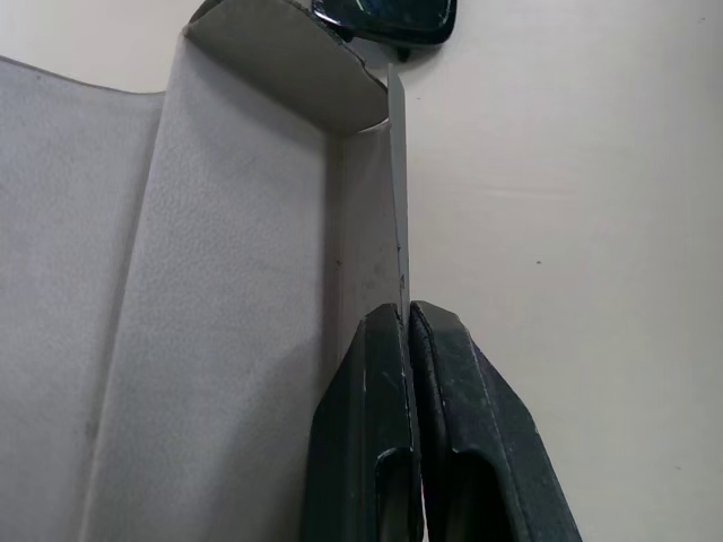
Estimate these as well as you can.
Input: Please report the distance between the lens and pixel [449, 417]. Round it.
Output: 0.06 m
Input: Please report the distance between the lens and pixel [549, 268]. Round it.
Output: 0.13 m
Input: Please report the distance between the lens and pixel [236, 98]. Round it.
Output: 0.12 m
